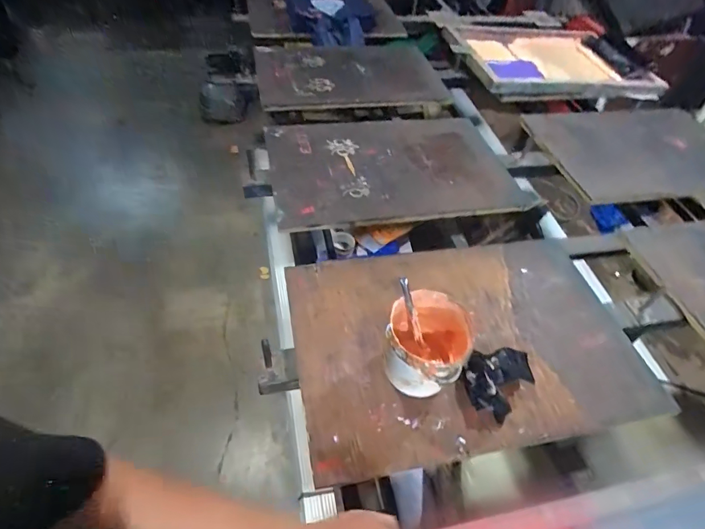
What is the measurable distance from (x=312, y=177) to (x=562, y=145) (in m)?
0.814

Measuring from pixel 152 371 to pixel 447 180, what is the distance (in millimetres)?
1409

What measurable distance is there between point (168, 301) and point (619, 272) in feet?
7.376

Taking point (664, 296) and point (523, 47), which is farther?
point (523, 47)

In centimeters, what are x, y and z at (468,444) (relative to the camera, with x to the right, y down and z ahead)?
(17.3, 26.8, 62.2)

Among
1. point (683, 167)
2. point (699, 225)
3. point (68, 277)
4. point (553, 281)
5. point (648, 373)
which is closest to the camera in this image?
point (648, 373)

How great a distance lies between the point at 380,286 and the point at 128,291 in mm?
1458

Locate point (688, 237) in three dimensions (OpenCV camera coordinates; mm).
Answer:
(823, -66, 1022)

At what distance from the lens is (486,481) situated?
3.574ft

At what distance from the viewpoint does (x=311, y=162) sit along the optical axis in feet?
3.519

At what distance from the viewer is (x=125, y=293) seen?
1824 mm

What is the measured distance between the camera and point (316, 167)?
1049 mm

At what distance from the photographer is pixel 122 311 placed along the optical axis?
70.71 inches

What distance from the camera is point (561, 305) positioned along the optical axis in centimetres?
82.4

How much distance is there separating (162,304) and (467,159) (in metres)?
1.452

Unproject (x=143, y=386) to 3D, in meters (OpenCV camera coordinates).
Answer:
(-0.854, 0.496, 1.706)

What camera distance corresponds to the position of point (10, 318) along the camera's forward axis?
5.569 feet

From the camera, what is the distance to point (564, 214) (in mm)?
2303

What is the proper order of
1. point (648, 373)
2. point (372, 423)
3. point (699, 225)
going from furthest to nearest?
point (699, 225)
point (648, 373)
point (372, 423)

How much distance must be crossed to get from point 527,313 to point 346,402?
1.288 ft

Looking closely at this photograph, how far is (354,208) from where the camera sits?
103.9cm

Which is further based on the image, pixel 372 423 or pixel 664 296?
pixel 664 296

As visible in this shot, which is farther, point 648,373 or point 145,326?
point 145,326
